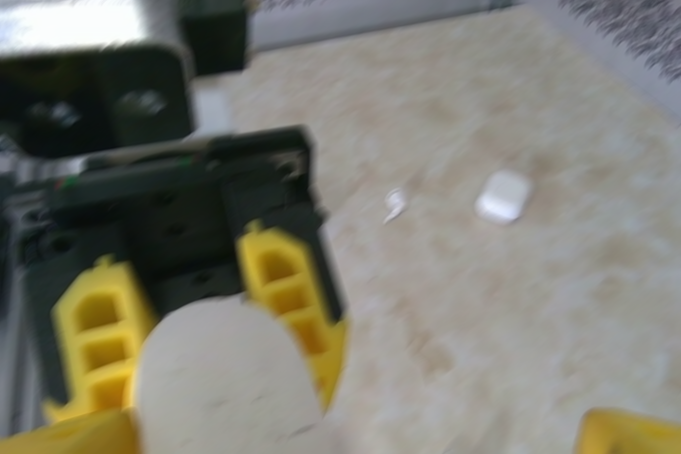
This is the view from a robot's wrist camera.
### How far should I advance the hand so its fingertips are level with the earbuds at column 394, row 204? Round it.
36 cm

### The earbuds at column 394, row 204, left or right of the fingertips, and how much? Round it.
4 cm to the right

